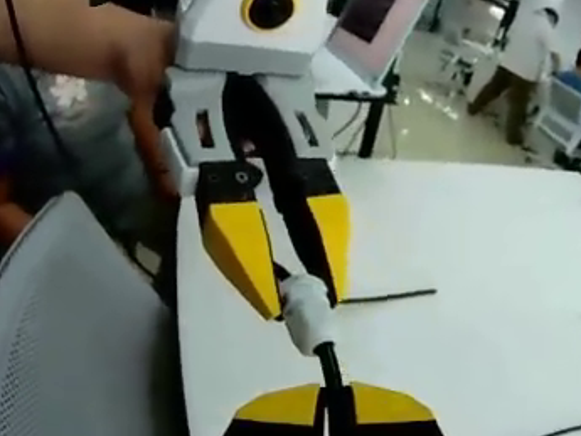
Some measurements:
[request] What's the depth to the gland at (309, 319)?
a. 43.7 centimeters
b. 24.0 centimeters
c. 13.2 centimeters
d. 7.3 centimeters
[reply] c. 13.2 centimeters
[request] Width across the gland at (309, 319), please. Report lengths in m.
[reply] 0.020 meters.
